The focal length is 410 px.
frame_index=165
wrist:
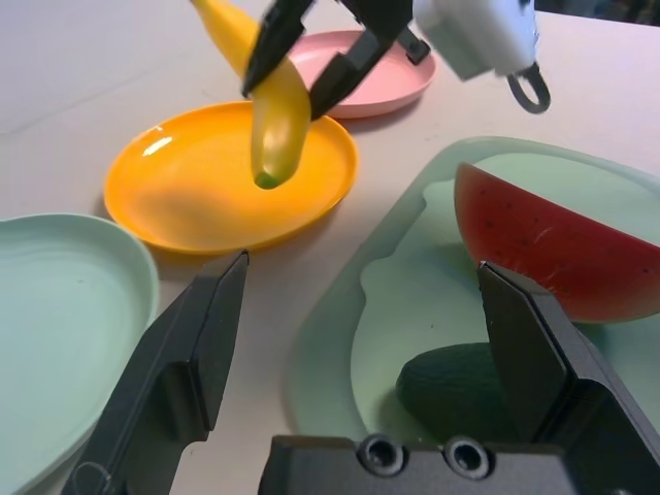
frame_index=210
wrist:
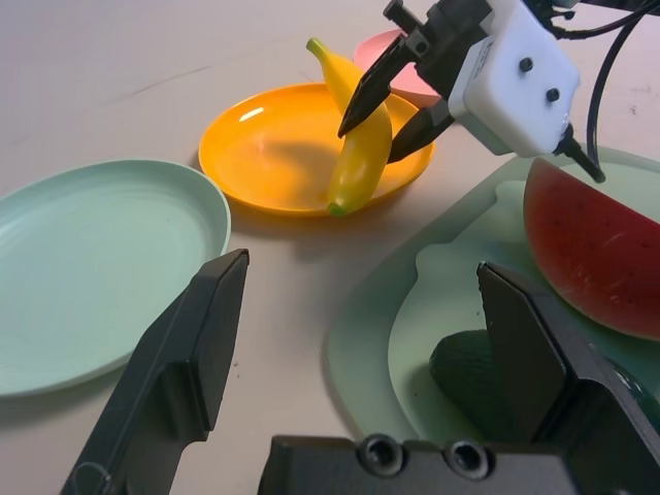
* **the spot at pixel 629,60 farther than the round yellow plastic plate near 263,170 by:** 10 cm.
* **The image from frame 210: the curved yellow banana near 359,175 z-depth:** 29 cm.
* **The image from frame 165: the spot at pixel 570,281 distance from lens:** 21 cm.
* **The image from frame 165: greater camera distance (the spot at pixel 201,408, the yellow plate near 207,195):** The yellow plate near 207,195.
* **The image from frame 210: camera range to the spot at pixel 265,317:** 27 cm.
